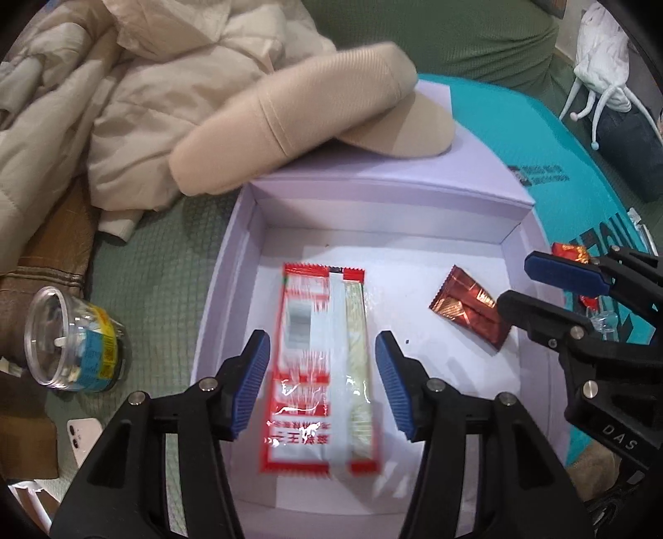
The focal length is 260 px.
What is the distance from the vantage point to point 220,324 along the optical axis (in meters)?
0.135

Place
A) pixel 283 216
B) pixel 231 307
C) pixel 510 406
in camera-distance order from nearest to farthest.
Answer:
pixel 510 406, pixel 231 307, pixel 283 216

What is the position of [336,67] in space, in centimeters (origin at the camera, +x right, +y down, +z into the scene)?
(0.7, -11.1, 10.9)

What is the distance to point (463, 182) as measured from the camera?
15.5 centimetres

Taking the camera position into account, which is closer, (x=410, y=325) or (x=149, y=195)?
(x=410, y=325)

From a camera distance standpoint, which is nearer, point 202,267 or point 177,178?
point 177,178

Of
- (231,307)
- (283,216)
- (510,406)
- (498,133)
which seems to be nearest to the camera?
(510,406)

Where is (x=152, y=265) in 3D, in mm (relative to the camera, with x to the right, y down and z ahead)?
(-161, -3, 201)

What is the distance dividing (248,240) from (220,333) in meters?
0.067

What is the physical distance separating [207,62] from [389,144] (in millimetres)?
228

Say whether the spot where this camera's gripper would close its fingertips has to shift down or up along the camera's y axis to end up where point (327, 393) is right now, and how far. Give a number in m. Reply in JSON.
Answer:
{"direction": "down", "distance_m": 0.037}

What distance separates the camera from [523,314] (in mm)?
93

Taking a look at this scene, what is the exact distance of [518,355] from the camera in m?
0.152

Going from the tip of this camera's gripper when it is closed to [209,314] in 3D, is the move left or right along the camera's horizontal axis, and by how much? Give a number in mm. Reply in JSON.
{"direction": "left", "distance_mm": 60}

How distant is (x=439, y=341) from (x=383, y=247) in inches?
3.31

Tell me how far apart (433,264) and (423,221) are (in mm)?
35

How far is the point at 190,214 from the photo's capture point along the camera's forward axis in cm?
22.5

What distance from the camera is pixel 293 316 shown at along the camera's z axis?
0.164 m

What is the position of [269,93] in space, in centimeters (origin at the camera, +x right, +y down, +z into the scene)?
(-2.8, -9.2, 11.0)

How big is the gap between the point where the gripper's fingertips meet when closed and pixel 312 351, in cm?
2.7

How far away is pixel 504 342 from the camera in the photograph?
0.520ft

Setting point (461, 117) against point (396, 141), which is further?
point (461, 117)

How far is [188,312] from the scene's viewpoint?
0.182 meters

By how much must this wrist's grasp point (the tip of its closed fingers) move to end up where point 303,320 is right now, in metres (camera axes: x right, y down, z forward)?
(-0.013, -0.001, 0.031)

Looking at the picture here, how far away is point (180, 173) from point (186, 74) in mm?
149

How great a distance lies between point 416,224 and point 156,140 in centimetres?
25.5

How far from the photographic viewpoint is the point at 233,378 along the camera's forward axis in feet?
0.264
